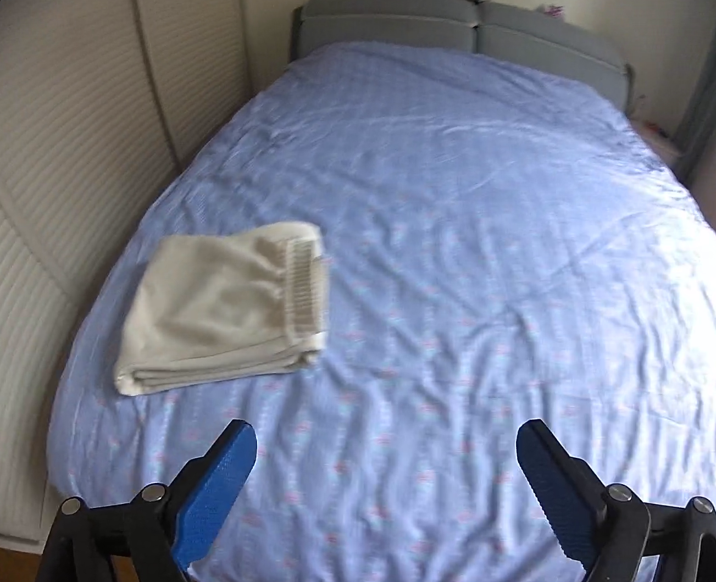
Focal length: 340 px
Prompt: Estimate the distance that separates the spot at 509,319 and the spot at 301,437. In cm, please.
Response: Straight line: 33.7 cm.

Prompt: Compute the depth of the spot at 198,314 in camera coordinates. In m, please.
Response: That's 0.477 m.

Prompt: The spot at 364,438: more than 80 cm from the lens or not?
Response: No.

